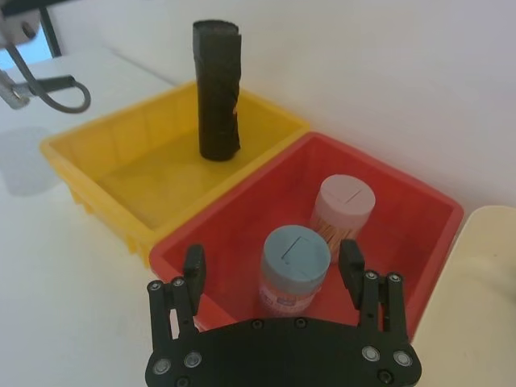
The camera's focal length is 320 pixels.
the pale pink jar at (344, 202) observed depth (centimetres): 27
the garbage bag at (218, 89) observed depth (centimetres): 34
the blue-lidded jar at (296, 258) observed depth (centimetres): 23
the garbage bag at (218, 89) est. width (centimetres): 5
